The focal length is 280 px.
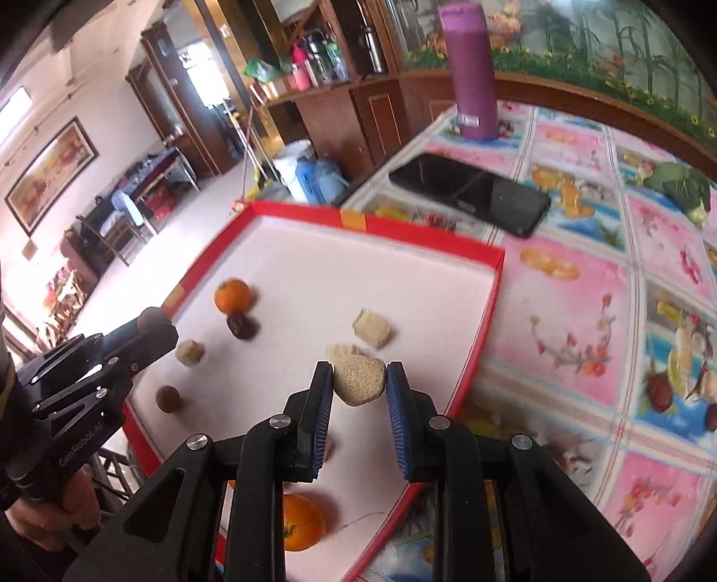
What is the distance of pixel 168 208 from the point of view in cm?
289.1

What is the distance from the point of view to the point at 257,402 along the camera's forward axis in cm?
16.8

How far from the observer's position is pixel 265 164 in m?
1.944

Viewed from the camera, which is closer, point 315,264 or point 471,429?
point 471,429

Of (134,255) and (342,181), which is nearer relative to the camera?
(342,181)

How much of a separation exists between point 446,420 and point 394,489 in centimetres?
7.8

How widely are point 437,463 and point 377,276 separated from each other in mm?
153

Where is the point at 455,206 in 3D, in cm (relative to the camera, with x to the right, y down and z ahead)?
(9.3, -8.7, 23.6)

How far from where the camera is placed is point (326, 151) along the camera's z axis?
148.5cm

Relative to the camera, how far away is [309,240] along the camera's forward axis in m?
0.247

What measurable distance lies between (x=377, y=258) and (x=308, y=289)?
0.195 ft

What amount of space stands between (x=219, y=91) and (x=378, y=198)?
12.753 feet

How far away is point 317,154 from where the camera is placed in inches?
61.02

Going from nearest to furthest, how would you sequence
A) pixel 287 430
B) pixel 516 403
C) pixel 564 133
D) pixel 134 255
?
1. pixel 287 430
2. pixel 516 403
3. pixel 564 133
4. pixel 134 255

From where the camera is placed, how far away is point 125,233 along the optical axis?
2427mm

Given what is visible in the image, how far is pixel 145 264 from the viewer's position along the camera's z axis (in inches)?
88.21

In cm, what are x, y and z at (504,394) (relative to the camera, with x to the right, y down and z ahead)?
(8.7, 5.6, 13.9)
